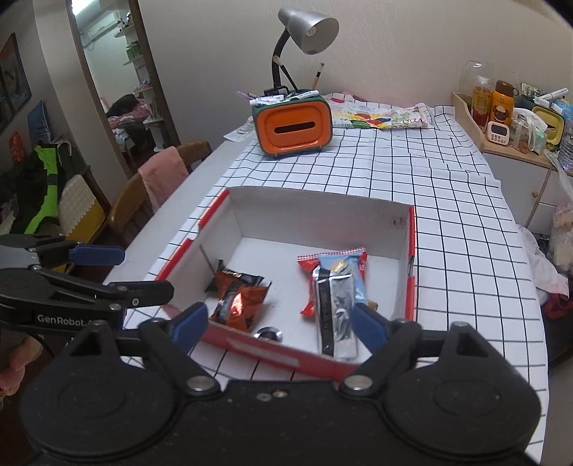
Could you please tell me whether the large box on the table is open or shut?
The box is open at the top.
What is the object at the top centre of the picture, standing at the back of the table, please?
A desk lamp
between the surface at (135, 85) and the silver bar seen at (335, 315) which is further from camera
Use a full sentence.
Looking at the surface at (135, 85) and the silver bar seen at (335, 315), the one further back is the surface at (135, 85).
What's the range from the camera to the light blue packet seen at (340, 265)? Use cm. Use a full sentence.
The distance from the camera to the light blue packet seen at (340, 265) is 33.7 cm.
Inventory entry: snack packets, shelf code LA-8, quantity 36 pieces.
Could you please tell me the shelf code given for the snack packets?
LA-8
Depth reading at the surface at (495, 151)? Use cm. Use a full sentence.
Looking through the camera, the surface at (495, 151) is about 55.5 cm away.
Tell me the distance from the viewpoint to the surface at (497, 222). Use cm. Answer in a sentence.
The distance between the camera and the surface at (497, 222) comes out to 40.6 cm.
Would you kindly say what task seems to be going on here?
Picking packets from a box
